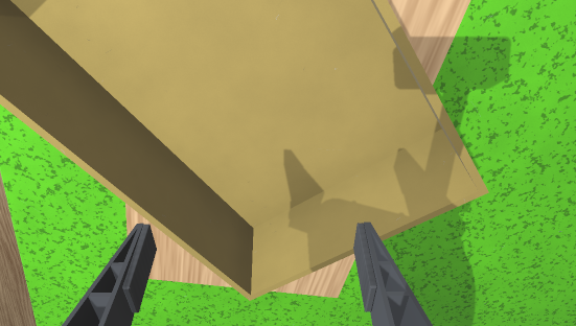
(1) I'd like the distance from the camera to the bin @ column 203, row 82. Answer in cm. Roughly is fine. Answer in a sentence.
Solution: Along the camera's viewing axis, the bin @ column 203, row 82 is 32 centimetres out.
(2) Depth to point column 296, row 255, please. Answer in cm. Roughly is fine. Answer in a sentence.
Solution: Point column 296, row 255 lies at roughly 35 centimetres from the camera.
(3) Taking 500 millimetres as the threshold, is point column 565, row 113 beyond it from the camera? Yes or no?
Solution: No.
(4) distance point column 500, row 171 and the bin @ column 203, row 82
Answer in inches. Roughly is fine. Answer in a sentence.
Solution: The 3D distance between point column 500, row 171 and the bin @ column 203, row 82 comes to 10 inches.
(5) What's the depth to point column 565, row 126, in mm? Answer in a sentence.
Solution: Along the camera's viewing axis, point column 565, row 126 is 357 millimetres out.
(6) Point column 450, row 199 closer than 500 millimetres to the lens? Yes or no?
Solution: Yes.
